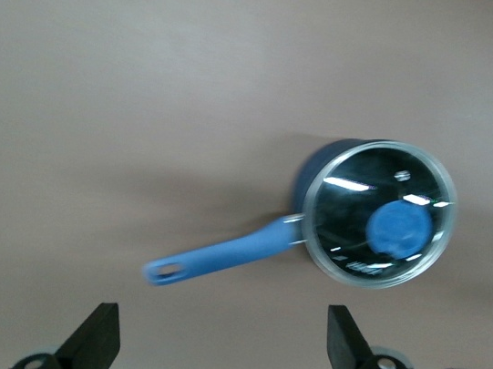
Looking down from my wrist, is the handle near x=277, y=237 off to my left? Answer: No
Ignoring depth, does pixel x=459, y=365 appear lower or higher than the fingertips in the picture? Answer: In the picture, pixel x=459, y=365 appears lower than the fingertips.
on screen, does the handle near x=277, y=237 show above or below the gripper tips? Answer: In the shot, the handle near x=277, y=237 is above the gripper tips.
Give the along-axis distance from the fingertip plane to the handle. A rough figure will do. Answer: The handle is 23 cm ahead.
